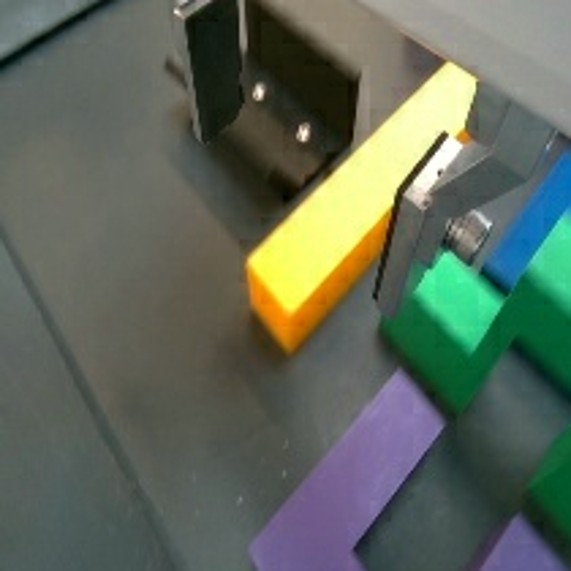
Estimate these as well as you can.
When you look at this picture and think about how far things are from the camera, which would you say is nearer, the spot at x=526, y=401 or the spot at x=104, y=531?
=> the spot at x=104, y=531
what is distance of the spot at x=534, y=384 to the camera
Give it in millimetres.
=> 248 millimeters
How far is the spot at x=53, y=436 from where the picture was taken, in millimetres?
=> 213 millimeters
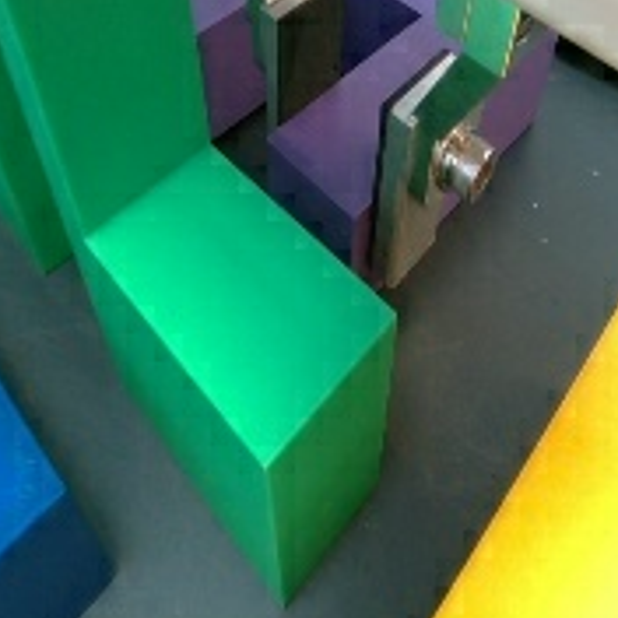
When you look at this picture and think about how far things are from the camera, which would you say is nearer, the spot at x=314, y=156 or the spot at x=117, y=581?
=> the spot at x=117, y=581
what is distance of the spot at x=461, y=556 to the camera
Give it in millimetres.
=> 117 millimeters
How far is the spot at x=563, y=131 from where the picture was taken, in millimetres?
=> 190 millimeters
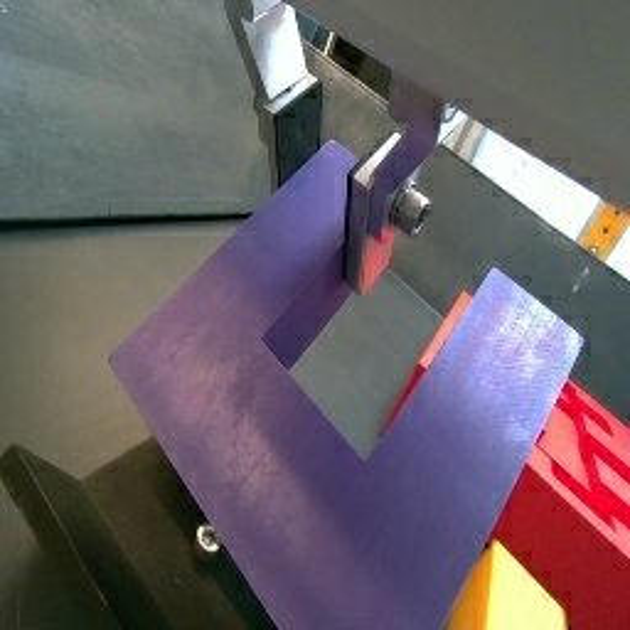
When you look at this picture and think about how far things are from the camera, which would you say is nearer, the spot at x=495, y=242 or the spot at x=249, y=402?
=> the spot at x=249, y=402
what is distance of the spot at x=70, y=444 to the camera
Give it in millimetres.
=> 166 millimeters
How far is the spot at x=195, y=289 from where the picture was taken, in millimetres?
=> 177 millimeters
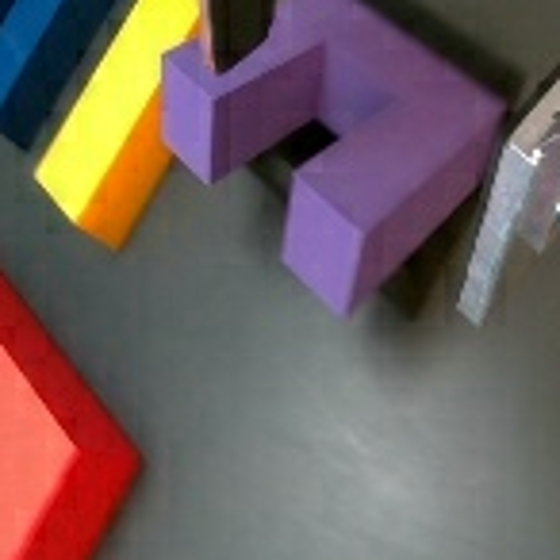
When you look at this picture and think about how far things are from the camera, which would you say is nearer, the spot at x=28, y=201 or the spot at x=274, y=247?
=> the spot at x=274, y=247
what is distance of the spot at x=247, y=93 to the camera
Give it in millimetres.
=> 232 millimeters
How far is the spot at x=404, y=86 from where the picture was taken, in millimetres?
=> 242 millimeters
